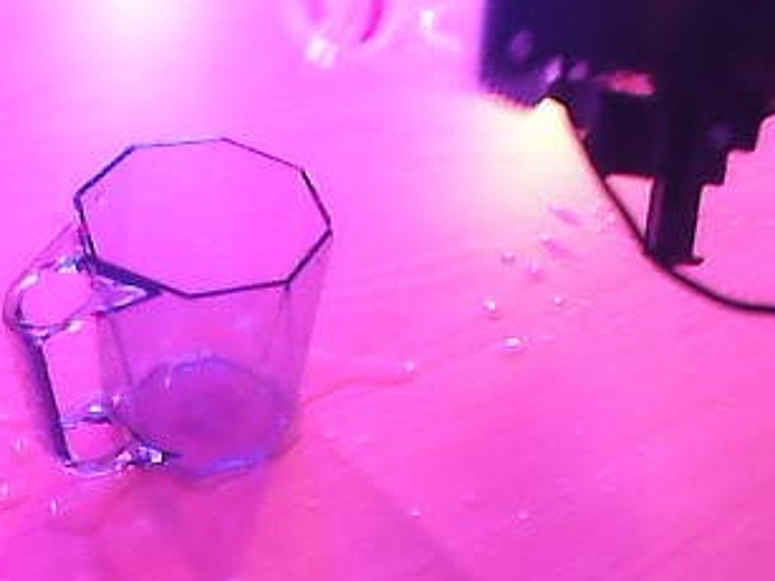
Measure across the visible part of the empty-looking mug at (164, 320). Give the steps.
True span ≈ 11.9 cm
Edges: (158, 467), (173, 141)
Apparent span = √((173 - 158)² + (467 - 141)²) = 326 px
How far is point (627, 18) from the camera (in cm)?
36.7
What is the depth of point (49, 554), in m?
0.396
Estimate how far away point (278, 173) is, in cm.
40.6
